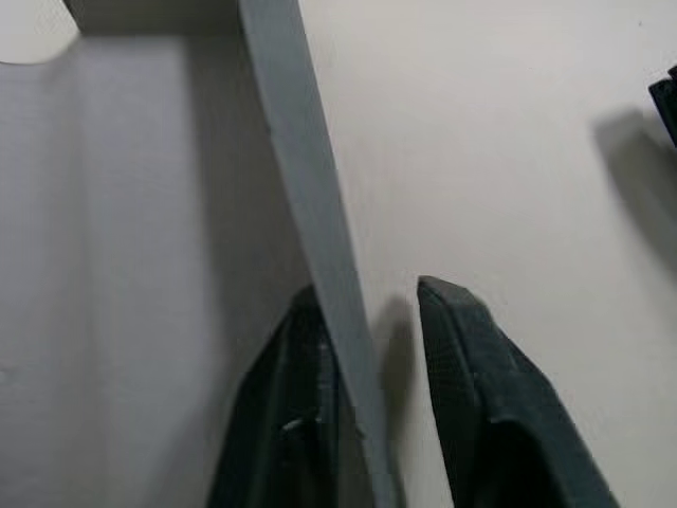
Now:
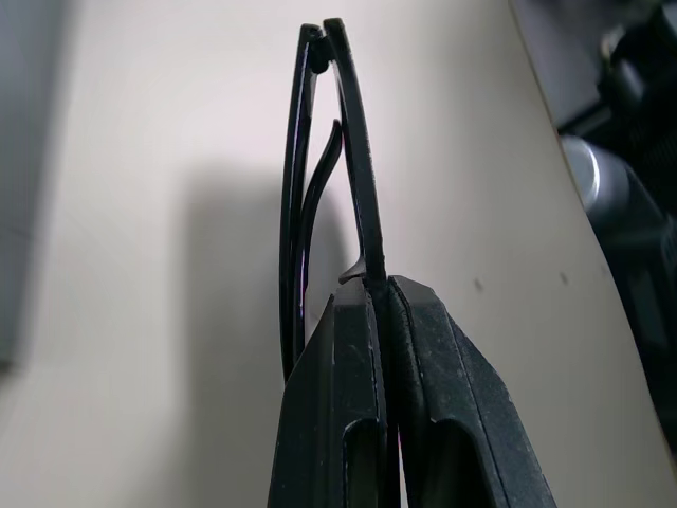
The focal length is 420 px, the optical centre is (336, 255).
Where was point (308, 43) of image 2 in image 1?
moved
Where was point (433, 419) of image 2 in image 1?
on the gripper
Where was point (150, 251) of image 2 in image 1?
[516, 132]
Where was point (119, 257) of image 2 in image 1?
[487, 138]
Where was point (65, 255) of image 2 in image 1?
[436, 134]
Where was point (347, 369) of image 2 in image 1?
on the gripper
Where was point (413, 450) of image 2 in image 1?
on the gripper
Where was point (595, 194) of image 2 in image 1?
out of view
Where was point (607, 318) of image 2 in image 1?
out of view
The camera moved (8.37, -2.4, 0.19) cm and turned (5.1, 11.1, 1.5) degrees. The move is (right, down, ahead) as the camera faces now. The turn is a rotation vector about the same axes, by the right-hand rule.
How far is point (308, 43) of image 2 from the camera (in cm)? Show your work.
In image 1: it moved, so can't triangulate
Estimated depth ~ 10.6 cm
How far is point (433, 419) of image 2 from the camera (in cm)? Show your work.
In image 1: it moves with the camera, so can't triangulate
Estimated depth ~ 5.8 cm
